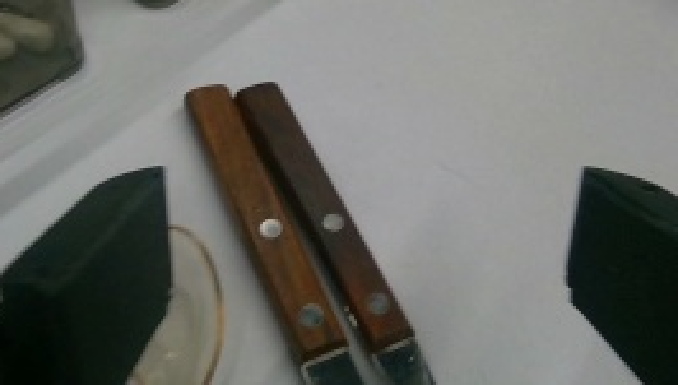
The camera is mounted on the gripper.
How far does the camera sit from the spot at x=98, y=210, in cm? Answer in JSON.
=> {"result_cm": 8.1}
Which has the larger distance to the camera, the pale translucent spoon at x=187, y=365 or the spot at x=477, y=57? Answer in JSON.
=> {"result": "spot at x=477, y=57"}
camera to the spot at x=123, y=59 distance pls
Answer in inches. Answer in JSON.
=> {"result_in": 7.9}
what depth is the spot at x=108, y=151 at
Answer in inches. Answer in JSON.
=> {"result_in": 6.9}
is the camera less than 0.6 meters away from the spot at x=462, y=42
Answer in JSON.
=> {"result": true}
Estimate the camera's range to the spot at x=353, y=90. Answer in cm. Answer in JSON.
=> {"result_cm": 20.9}
